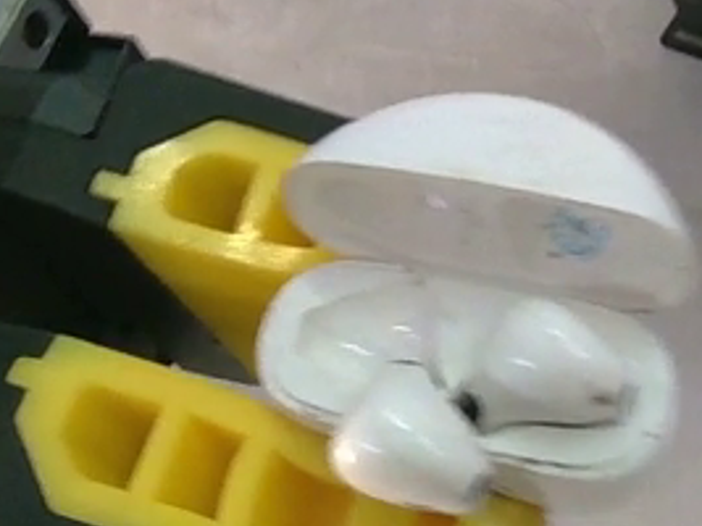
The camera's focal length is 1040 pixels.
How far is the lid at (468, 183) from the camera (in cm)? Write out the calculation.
Actual size ≈ 4.2 cm
Opposite edges: (309, 151), (686, 227)
Size in pixels = √((686 − 309)² + (227 − 151)²) = 385 px
Depth = focal length × actual size ÷ size in pixels = 1040 × 4.2 ÷ 385 = 11.3 cm
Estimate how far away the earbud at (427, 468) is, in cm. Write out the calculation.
Actual size ≈ 1.5 cm
Opposite edges: (360, 401), (470, 511)
Size in pixels = √((470 − 360)² + (511 − 401)²) = 156 px
Depth = focal length × actual size ÷ size in pixels = 1040 × 1.5 ÷ 156 = 10.0 cm
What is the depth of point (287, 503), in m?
0.120
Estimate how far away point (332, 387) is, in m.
0.117
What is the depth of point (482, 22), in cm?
48.7
